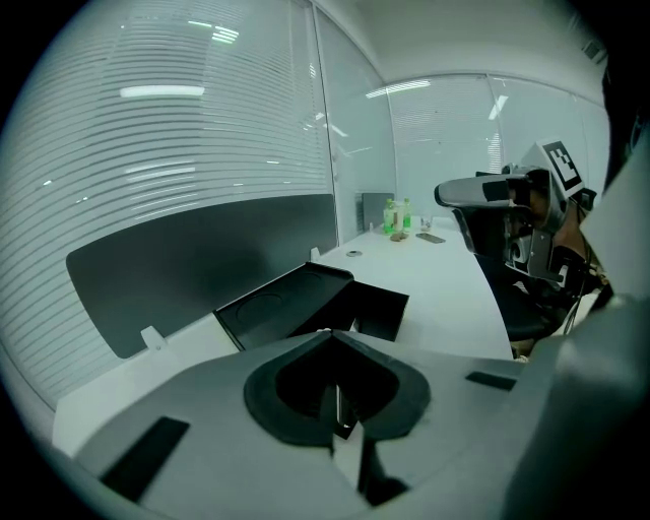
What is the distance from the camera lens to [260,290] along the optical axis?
29.1 centimetres

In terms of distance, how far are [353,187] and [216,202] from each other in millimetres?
709

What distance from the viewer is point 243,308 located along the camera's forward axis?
0.799ft

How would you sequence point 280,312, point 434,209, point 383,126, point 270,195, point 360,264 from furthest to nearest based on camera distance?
point 434,209 → point 383,126 → point 360,264 → point 270,195 → point 280,312

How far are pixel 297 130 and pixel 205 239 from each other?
47.9 centimetres

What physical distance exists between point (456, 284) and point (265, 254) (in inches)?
21.34

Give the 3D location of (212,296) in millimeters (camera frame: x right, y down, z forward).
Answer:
(-270, 94, 307)

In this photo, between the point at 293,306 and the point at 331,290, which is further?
the point at 331,290

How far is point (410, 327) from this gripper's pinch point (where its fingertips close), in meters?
0.223

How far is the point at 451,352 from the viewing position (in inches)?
7.18

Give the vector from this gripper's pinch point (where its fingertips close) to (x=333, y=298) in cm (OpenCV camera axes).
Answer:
(0.4, 2.0, 15.2)

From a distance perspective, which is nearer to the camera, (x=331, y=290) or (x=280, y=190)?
(x=331, y=290)

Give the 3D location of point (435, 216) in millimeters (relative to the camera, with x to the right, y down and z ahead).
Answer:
(1165, -428, 1418)

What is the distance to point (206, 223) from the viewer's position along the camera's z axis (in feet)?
0.911

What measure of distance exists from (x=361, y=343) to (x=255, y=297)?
0.812 feet

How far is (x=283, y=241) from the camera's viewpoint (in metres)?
0.460

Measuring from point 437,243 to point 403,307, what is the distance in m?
0.609

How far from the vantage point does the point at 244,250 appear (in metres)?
0.361

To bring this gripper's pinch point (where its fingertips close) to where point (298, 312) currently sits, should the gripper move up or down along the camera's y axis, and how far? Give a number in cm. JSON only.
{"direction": "down", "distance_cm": 3.5}

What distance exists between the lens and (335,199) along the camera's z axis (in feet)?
2.217

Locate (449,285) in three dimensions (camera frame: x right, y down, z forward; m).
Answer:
(0.332, 0.080, 0.346)

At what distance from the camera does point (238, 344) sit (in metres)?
0.157

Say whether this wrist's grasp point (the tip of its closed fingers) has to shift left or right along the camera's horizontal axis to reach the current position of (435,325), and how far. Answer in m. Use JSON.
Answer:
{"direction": "right", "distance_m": 0.200}

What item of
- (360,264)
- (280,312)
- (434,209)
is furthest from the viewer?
(434,209)

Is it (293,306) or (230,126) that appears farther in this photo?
(230,126)

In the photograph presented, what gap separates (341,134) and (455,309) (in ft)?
2.822

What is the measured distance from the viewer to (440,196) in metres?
0.138
